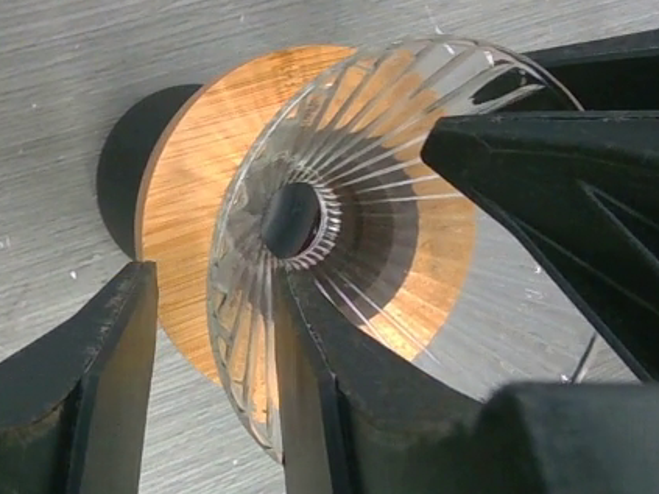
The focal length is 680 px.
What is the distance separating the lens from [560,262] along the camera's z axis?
15.6cm

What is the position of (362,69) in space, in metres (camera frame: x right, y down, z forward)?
(0.008, -0.043, 0.165)

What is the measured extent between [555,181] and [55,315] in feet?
0.762

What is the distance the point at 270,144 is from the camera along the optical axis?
0.551ft

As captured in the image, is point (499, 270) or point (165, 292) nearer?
point (165, 292)

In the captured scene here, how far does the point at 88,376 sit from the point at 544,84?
4.82 inches

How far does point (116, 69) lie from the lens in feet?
0.962

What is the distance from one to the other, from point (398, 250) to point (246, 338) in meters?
0.051

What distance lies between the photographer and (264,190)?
0.182 metres

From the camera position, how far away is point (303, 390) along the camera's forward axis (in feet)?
0.325

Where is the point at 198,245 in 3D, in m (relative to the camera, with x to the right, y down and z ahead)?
(-0.035, 0.000, 0.175)

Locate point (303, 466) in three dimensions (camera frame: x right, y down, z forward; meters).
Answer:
(-0.004, 0.032, 0.100)

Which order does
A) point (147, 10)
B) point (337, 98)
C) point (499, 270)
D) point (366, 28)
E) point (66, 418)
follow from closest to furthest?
point (66, 418) → point (337, 98) → point (147, 10) → point (366, 28) → point (499, 270)

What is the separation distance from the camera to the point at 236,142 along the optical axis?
0.176 meters

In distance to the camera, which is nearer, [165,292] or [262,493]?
[165,292]

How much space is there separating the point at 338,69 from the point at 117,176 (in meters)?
0.166

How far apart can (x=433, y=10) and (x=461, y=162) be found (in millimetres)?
233

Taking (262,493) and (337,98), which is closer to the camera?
(337,98)

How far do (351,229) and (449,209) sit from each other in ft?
0.092

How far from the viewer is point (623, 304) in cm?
15.1

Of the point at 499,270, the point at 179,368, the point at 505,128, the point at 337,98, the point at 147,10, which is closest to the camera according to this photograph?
the point at 505,128

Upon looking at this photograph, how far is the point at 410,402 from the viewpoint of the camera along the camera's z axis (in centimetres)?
7.8

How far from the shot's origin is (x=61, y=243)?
0.292 meters
